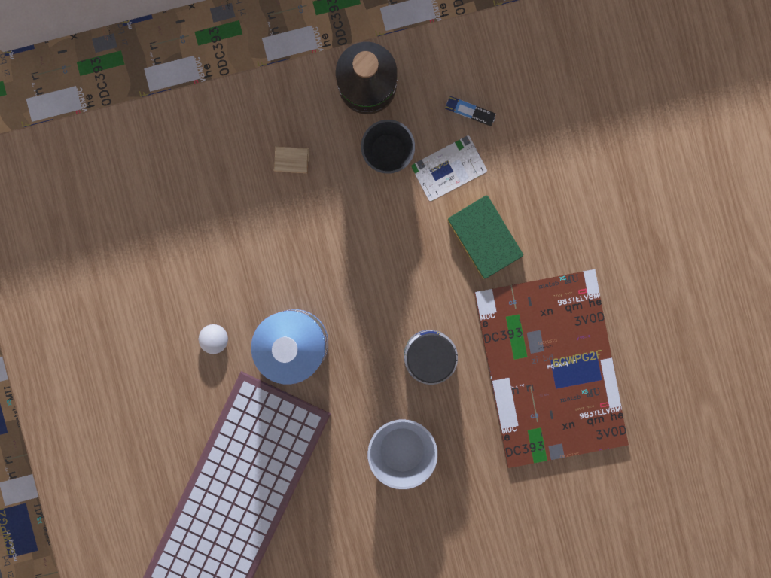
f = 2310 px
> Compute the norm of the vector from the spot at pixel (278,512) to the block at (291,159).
Somewhere around 0.46 metres.
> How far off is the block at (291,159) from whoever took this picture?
Maybe 3.01 metres.
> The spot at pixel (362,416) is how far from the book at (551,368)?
Approximately 0.25 metres.
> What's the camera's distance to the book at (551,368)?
About 3.01 metres.
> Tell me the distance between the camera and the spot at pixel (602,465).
I'd say 3.03 metres.
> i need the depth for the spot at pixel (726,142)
3.03 metres from the camera.
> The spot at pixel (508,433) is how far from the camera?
The camera is 3.01 metres from the spot at pixel (508,433).
